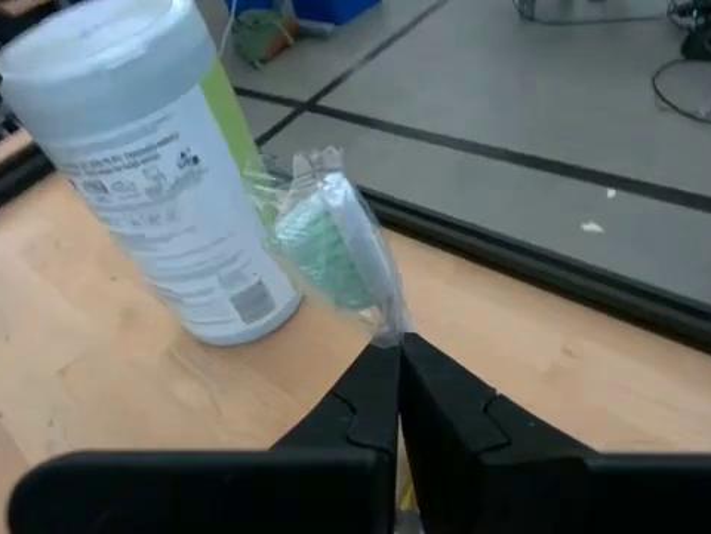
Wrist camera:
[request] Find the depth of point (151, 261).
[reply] 224 mm
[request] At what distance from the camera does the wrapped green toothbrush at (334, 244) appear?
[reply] 104 mm
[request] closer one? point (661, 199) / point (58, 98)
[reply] point (58, 98)
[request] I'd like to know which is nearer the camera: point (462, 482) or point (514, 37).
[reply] point (462, 482)
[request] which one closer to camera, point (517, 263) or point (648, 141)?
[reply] point (517, 263)
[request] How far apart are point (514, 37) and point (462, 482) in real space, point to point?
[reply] 2199 mm
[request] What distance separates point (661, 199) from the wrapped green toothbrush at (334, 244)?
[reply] 1546 mm
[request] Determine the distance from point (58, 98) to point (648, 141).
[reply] 1714 mm
